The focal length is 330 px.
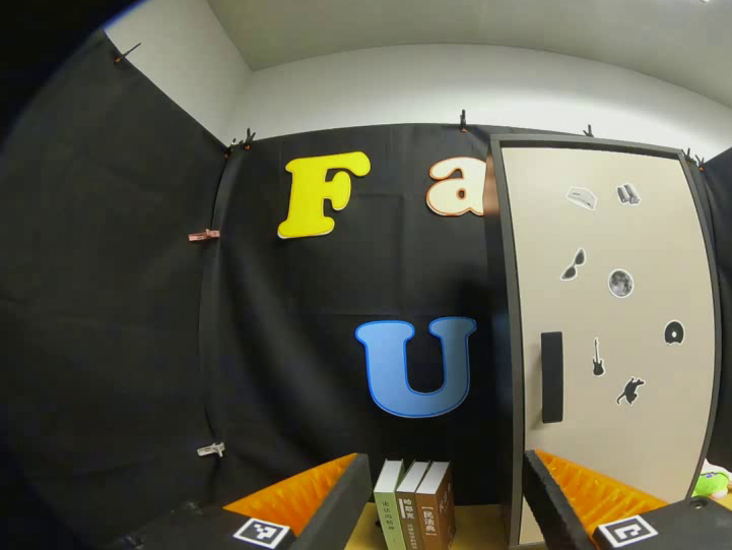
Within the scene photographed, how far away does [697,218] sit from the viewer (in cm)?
31.5

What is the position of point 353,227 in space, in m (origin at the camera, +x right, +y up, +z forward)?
(-0.039, 0.156, 0.932)

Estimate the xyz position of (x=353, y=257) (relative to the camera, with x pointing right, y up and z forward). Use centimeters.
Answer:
(-3.6, 5.5, 91.3)

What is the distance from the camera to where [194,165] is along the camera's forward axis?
824 mm

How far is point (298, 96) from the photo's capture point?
1.122 metres

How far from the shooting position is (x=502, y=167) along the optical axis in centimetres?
45.8

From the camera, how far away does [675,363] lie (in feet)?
0.970

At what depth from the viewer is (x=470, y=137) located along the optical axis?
3.072 ft

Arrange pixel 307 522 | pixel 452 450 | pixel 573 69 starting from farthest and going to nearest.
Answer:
pixel 573 69, pixel 452 450, pixel 307 522

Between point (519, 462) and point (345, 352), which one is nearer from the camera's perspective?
point (519, 462)

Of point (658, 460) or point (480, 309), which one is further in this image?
point (480, 309)

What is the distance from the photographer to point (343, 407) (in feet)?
2.769

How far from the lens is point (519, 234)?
425mm

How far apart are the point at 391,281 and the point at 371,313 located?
0.379 ft

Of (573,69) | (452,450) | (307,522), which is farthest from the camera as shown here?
(573,69)

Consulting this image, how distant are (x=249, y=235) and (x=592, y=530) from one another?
3.264ft

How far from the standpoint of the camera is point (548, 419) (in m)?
0.336

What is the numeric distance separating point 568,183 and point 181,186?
920 mm

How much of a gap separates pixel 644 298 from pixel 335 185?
0.862m

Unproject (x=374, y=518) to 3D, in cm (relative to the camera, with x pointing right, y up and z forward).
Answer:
(-3.2, -76.9, 67.6)

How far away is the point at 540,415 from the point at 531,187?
388 millimetres

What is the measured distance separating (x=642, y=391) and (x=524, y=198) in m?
0.381

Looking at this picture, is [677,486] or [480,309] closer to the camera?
[677,486]
